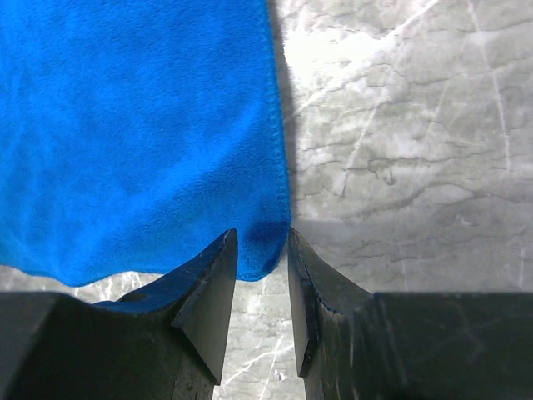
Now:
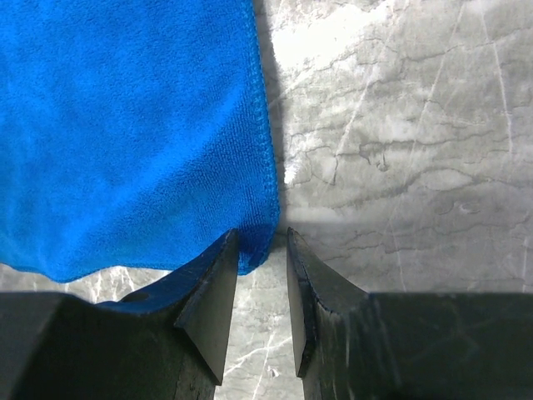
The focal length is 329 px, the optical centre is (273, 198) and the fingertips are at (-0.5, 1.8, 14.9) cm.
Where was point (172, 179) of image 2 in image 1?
[190, 189]
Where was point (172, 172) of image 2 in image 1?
[190, 183]
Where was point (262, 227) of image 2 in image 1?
[274, 235]
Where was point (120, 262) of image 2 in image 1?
[133, 268]
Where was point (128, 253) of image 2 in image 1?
[142, 259]
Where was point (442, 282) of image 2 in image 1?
[444, 290]
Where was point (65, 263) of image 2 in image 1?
[79, 268]
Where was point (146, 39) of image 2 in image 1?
[168, 58]
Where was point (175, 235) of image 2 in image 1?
[189, 242]
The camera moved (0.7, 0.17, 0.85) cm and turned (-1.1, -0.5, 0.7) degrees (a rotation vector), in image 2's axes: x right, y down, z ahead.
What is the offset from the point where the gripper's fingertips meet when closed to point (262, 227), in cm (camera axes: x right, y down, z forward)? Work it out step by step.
Same point in image 1: (274, 235)
Lens distortion: small
Corrected for the turn = (274, 235) rotated by (1.1, 0.5, -0.7) degrees = (277, 229)
Parallax in x = 277 - 262 = 15 px
Pixels from centre = 277 - 273 = 4 px
Depth = (focal length * move right - pixels from centre * move ahead) / parallax = (329 * 0.7 - 4 * 0.85) / 15 = (230.3 - 3.4) / 15 = 226.9 / 15 = 15.1 cm
Right of the camera = (x - centre x) * depth / focal length = (262 - 273) * 15.1 / 329 = -0.5 cm
Down from the camera = (y - centre y) * depth / focal length = (227 - 198) * 15.1 / 329 = 1.3 cm
Offset = (right, down, depth) - fingertips = (-0.5, 1.3, 15.1) - (-0.5, 1.8, 14.9) = (0.0, -0.5, 0.2) cm
Would the fingertips close on that exact spot? maybe
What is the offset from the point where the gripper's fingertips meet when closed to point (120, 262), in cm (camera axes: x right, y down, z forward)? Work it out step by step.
Same point in image 1: (133, 268)
Lens distortion: small
Corrected for the turn = (133, 268) rotated by (1.1, 0.5, -0.7) degrees = (138, 263)
Parallax in x = 138 - 120 = 18 px
Pixels from centre = 138 - 273 = -135 px
Depth = (focal length * move right - pixels from centre * move ahead) / parallax = (329 * 0.7 - (-135) * 0.85) / 18 = (230.3 - (-114.75)) / 18 = 345.05 / 18 = 19.2 cm
Right of the camera = (x - centre x) * depth / focal length = (120 - 273) * 19.2 / 329 = -8.9 cm
Down from the camera = (y - centre y) * depth / focal length = (262 - 198) * 19.2 / 329 = 3.7 cm
Offset = (right, down, depth) - fingertips = (-8.9, 3.7, 19.2) - (-0.5, 1.8, 14.9) = (-8.4, 1.9, 4.3) cm
Would the fingertips close on that exact spot? no
